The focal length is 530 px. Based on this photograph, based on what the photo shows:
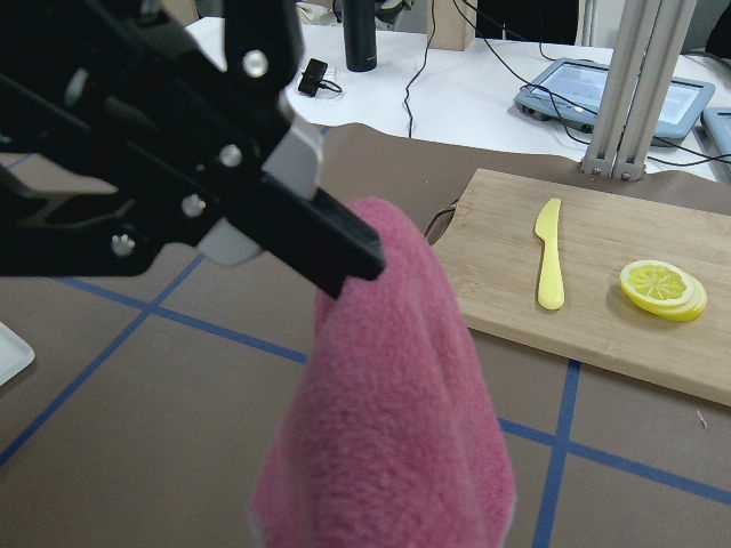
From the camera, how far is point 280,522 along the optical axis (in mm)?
139

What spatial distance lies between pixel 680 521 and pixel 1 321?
61.4cm

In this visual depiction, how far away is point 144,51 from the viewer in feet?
0.362

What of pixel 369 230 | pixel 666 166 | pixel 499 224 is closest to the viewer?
pixel 369 230

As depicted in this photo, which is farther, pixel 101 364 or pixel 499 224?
pixel 499 224

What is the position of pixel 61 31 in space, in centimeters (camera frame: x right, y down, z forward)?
(-6.2, -4.9, 10.6)

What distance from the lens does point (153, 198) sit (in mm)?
131

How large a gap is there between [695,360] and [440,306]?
34.5cm

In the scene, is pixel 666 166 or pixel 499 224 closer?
pixel 499 224

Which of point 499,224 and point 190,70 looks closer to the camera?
point 190,70

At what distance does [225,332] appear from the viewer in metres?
0.498

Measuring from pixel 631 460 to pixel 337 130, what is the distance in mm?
573

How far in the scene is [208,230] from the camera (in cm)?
13.8

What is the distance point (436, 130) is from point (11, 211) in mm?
906

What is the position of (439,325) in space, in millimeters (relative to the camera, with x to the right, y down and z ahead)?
(24, 18, 174)

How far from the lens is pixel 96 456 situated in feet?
1.351

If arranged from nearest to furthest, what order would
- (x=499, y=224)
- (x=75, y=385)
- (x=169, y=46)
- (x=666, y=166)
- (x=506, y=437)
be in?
(x=169, y=46)
(x=506, y=437)
(x=75, y=385)
(x=499, y=224)
(x=666, y=166)

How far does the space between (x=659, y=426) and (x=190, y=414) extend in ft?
1.207

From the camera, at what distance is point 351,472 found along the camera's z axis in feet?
0.401

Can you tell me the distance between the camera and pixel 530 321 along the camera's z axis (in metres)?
0.463

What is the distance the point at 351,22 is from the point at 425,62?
0.192m

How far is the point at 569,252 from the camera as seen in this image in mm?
523

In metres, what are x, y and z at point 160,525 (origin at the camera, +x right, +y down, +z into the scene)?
(-0.144, 0.177, 0.369)
